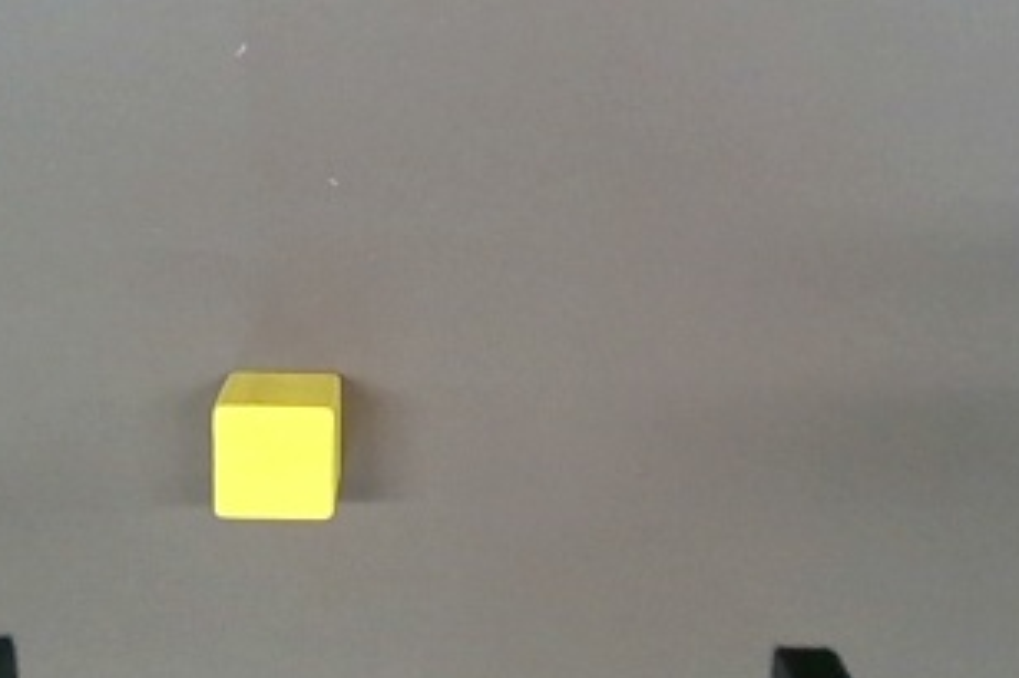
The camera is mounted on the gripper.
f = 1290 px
Q: How wide does the hand have to open to take the block? In metres, please.
A: The block: about 0.053 m.
